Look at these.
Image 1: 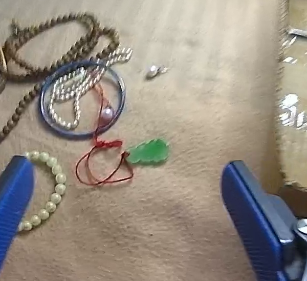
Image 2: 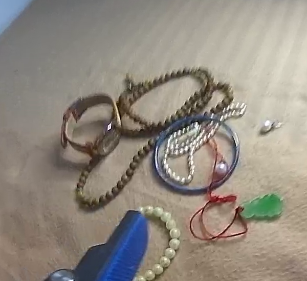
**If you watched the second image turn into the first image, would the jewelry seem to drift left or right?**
Left.

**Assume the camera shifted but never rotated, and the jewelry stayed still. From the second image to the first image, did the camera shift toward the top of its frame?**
No.

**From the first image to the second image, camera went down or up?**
Up.

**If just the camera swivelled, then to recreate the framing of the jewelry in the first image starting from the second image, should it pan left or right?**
Right.

